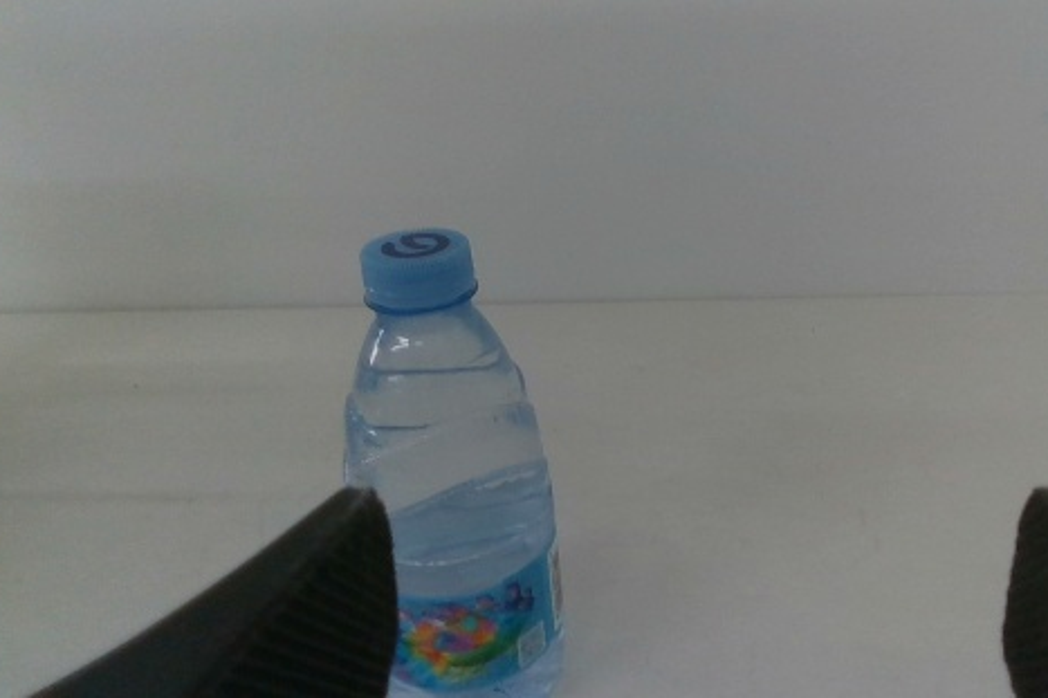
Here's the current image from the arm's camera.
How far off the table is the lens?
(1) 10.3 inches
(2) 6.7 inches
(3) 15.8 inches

(1)

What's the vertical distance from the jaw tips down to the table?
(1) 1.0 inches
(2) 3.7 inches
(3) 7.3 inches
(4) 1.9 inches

(3)

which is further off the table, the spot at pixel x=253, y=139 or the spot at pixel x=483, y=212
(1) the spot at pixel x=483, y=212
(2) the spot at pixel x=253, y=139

(2)

